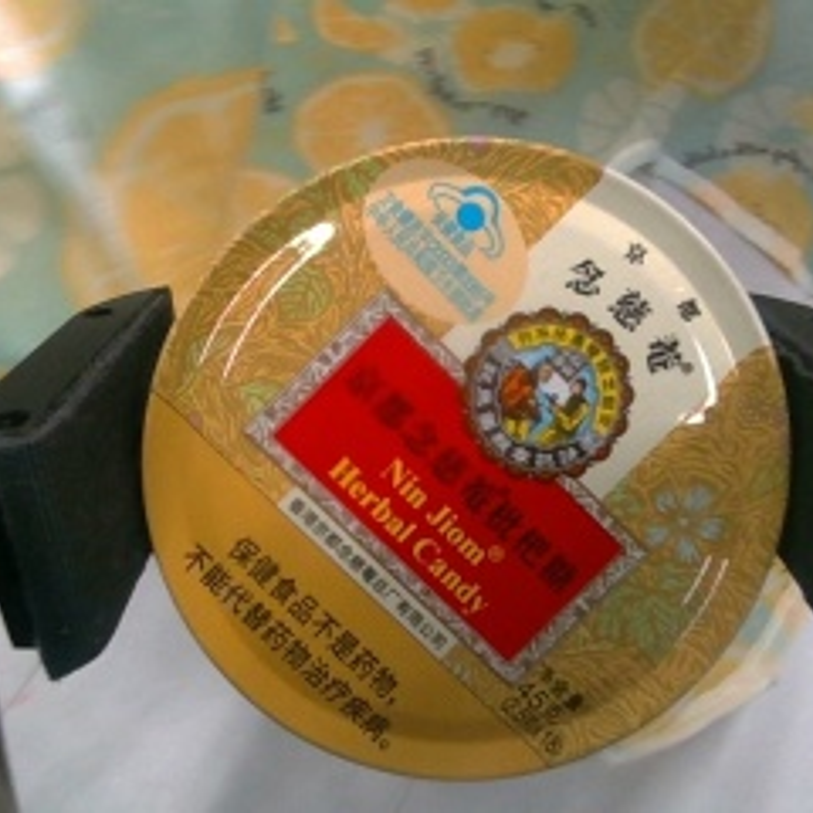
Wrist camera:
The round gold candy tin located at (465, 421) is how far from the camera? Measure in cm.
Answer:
It's about 7.2 centimetres away.
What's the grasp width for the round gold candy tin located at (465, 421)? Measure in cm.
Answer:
My estimate is 6.4 centimetres.
